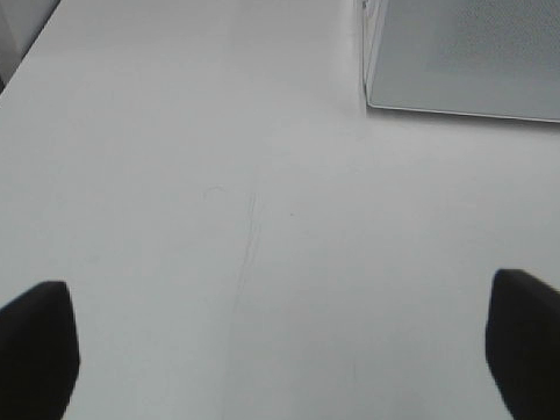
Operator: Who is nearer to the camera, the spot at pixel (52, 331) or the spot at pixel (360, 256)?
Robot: spot at pixel (52, 331)
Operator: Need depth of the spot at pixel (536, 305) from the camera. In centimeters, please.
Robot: 10.2
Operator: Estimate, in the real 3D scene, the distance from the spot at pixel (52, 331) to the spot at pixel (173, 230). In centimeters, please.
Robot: 34.0
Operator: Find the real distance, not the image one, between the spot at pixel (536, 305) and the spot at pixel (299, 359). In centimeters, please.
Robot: 29.6
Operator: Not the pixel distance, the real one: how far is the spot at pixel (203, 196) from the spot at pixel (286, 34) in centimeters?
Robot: 24.5
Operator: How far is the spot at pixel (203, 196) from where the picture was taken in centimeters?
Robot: 47.0
